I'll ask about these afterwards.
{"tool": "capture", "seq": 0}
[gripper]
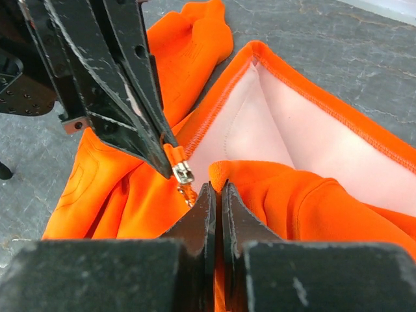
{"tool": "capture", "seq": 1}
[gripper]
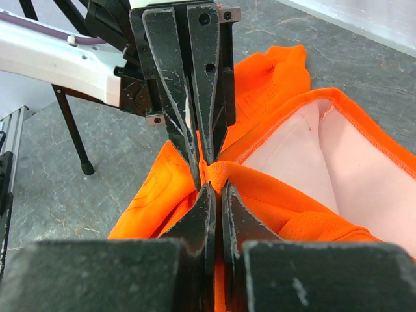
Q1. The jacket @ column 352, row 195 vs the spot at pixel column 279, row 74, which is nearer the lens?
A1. the jacket @ column 352, row 195

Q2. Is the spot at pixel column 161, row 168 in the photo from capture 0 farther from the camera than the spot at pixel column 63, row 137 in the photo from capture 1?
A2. nope

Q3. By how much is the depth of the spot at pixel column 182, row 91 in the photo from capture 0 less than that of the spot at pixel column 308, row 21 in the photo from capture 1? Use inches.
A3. 6.7 in

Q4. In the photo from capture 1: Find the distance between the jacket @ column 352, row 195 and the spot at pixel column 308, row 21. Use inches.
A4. 15.6 in

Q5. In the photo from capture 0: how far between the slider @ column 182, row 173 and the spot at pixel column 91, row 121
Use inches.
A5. 3.5 in

